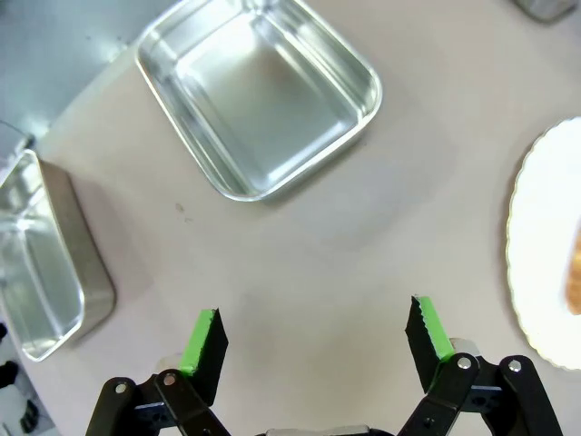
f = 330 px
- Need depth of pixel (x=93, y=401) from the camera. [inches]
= 10.6
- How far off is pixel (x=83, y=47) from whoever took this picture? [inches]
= 53.9
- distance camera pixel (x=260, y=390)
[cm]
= 24.4
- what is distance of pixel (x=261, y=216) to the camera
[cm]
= 25.5
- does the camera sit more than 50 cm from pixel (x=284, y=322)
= no
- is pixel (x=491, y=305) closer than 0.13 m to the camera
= no
